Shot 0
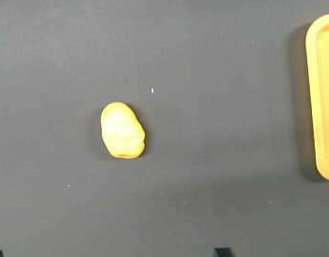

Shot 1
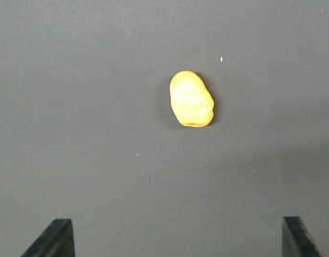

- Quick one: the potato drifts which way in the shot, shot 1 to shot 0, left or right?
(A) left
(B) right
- A
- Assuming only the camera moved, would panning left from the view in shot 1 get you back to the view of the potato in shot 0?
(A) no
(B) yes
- A
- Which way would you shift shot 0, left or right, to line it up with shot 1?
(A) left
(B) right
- B
